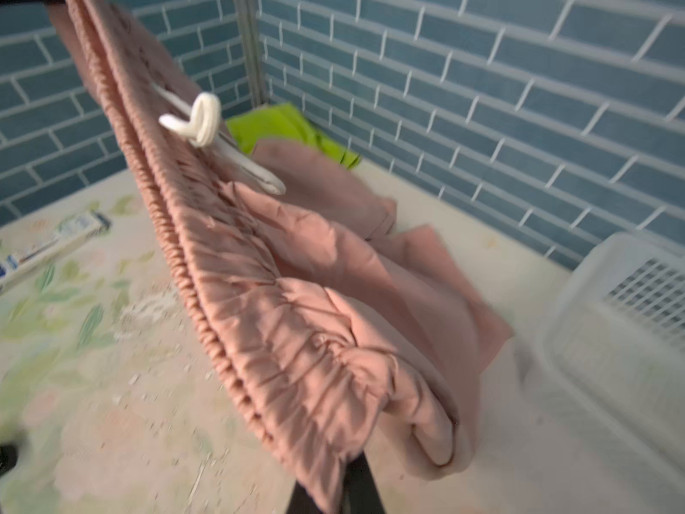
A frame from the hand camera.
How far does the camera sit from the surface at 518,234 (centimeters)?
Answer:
approx. 55.2 cm
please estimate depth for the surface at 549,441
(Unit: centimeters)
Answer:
approx. 33.9 cm
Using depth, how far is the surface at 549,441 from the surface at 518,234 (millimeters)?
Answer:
approx. 329 mm
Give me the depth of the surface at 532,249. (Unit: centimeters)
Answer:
approx. 52.7 cm
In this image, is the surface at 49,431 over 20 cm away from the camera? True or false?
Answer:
true
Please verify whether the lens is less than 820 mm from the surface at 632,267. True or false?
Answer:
true
